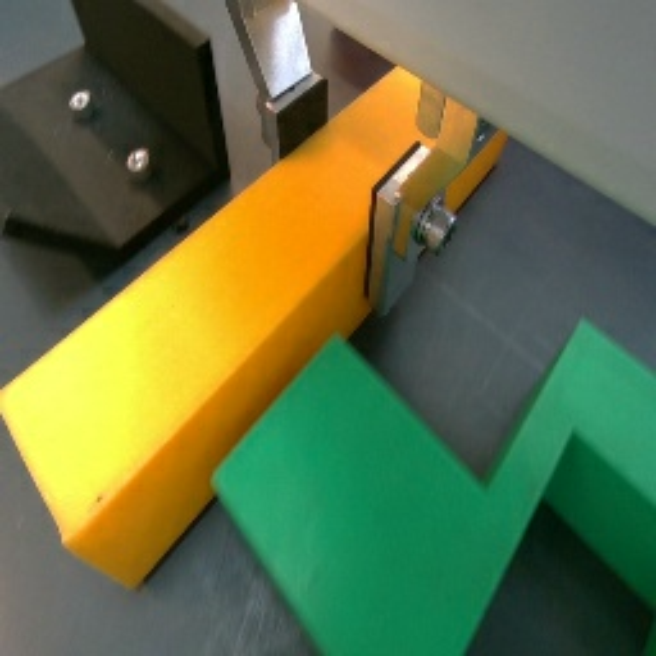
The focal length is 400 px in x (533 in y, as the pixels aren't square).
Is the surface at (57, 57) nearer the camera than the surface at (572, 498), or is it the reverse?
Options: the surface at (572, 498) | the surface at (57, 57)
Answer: the surface at (572, 498)
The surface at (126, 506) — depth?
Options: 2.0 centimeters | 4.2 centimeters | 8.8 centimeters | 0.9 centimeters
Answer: 8.8 centimeters
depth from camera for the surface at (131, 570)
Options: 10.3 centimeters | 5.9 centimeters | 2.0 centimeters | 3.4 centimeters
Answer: 10.3 centimeters
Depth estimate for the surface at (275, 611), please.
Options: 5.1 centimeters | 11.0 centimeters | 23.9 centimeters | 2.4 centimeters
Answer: 11.0 centimeters
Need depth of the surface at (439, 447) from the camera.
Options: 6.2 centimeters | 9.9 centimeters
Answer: 9.9 centimeters
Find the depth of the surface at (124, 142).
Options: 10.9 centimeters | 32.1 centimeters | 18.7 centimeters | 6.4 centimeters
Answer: 18.7 centimeters
